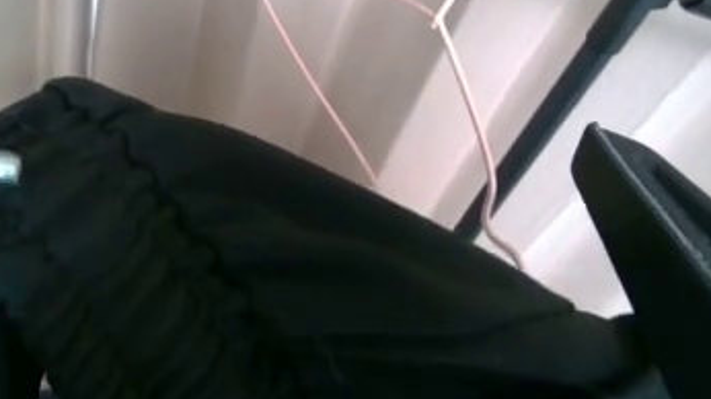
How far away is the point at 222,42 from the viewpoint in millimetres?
733

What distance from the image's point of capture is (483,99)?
2.522ft

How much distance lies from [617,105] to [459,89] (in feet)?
0.55

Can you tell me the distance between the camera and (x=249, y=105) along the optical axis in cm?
81.1

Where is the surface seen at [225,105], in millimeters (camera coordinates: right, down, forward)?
(-164, -116, 815)

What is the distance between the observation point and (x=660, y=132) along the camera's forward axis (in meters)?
0.75

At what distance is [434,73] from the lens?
75.1cm

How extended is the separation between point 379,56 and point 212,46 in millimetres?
188

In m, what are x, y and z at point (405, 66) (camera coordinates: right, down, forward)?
(0.054, -0.147, 0.745)

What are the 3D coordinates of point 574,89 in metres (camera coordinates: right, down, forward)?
(0.137, -0.070, 0.436)

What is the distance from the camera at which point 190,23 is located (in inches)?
28.12

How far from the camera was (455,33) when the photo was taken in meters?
0.70

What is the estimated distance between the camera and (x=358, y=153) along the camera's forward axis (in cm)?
85.9

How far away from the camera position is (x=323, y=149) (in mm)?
861
